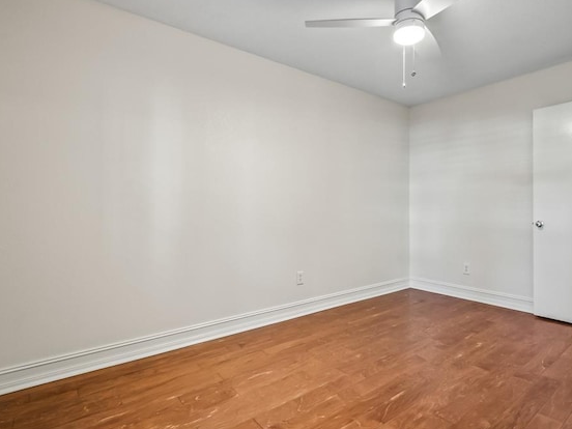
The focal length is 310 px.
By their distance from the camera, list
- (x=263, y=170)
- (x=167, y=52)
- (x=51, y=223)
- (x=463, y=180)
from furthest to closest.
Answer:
(x=463, y=180) → (x=263, y=170) → (x=167, y=52) → (x=51, y=223)

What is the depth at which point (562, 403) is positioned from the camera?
5.53ft

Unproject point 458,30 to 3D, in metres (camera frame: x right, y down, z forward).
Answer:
(1.33, -1.42, 2.33)

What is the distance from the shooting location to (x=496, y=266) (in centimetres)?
338

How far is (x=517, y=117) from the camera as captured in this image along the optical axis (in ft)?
10.5

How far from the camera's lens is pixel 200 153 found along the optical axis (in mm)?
2532

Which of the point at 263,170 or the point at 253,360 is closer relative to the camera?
the point at 253,360

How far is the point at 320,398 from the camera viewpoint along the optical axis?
1781mm

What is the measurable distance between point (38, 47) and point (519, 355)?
3783 millimetres

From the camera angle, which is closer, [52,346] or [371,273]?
[52,346]

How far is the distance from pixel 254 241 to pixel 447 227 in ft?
8.13

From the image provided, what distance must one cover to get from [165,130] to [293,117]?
4.10 feet

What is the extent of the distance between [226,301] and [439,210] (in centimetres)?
283

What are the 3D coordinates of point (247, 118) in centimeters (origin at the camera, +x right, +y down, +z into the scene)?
(-34, -85, 277)

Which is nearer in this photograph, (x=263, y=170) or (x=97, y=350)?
(x=97, y=350)

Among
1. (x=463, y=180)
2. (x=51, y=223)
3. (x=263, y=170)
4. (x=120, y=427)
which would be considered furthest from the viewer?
(x=463, y=180)

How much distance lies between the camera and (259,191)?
285 cm

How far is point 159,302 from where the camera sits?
7.81ft

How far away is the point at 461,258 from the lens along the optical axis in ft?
12.1

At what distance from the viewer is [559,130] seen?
2824 mm

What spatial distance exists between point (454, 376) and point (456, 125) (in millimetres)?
2898

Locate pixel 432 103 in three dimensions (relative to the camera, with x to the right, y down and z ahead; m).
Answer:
(1.91, -1.45, 3.96)

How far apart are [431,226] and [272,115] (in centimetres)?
251
